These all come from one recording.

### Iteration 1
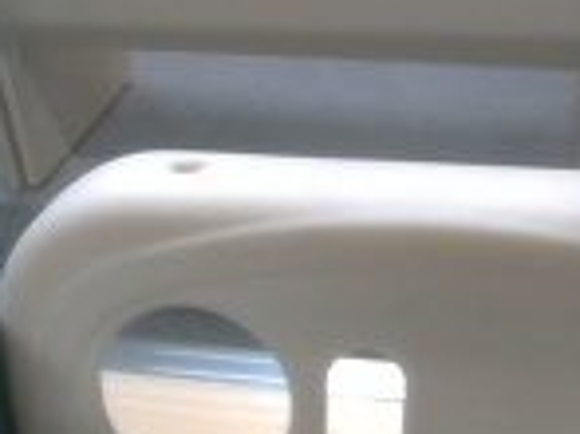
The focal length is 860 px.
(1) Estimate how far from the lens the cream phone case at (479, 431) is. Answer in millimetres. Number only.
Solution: 74

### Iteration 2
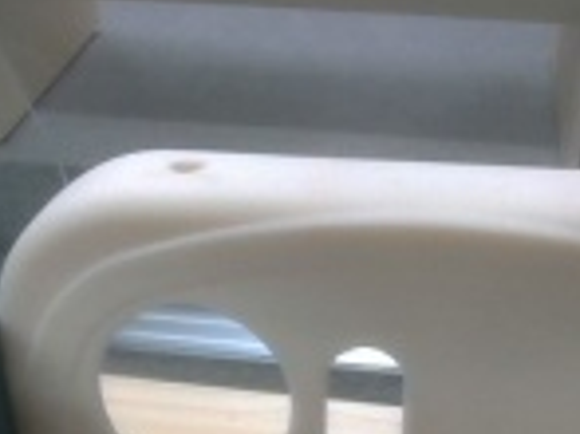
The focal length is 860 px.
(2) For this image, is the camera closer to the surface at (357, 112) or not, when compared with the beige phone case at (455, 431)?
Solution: no
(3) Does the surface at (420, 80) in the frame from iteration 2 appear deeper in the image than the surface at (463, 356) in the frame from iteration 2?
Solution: yes
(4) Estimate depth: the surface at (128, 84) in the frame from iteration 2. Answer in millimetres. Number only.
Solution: 1993
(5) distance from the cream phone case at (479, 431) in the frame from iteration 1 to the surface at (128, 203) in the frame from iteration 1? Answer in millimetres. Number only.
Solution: 36
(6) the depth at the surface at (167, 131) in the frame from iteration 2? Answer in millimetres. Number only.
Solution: 1823
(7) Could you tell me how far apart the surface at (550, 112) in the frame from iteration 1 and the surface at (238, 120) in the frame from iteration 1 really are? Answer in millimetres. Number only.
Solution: 764
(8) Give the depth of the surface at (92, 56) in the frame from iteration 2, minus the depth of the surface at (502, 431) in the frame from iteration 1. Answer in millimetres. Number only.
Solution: 2041
